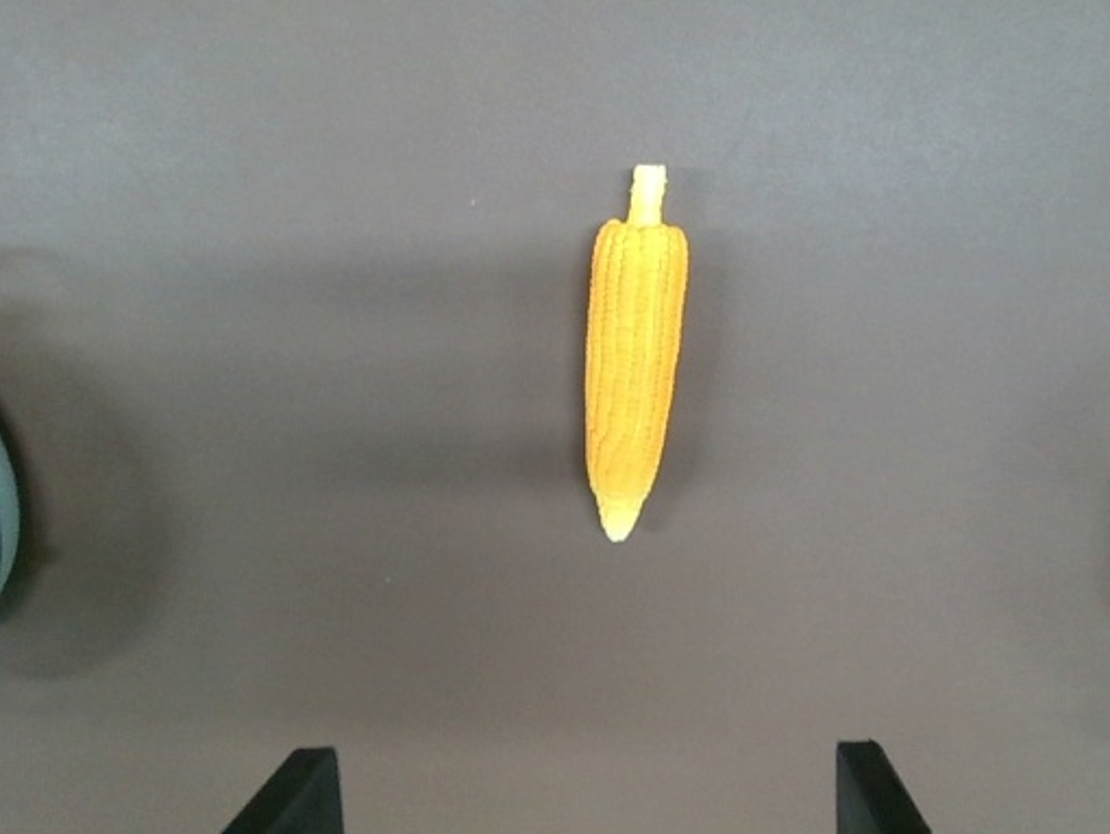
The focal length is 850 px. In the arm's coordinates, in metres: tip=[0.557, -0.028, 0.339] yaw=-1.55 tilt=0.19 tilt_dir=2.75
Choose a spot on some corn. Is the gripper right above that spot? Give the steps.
Corn: pixel (636, 358)
Where the gripper would land: (663, 400)
Offset right in the image: about -0.014 m
Offset up in the image: about 0.023 m
Image right, in the arm's axes = (cos(yaw), sin(yaw)) = (cos(-1.55), sin(-1.55)) = (0.021, -1.000)
Image up, in the arm's axes = (-sin(yaw), cos(yaw)) = (1.000, 0.021)
Move = offset right * image right + offset up * image up = -0.014 * (0.021, -1.000) + 0.023 * (1.000, 0.021) = (0.023, 0.014) m
Target = tip + move = (0.557, -0.028) + (0.023, 0.014) = (0.580, -0.014) m
Length of the move = sqrt(0.023^2 + 0.014^2) = 0.027 m
Lined up (within 0.02 m)? 0.027 >= 0.02, so no
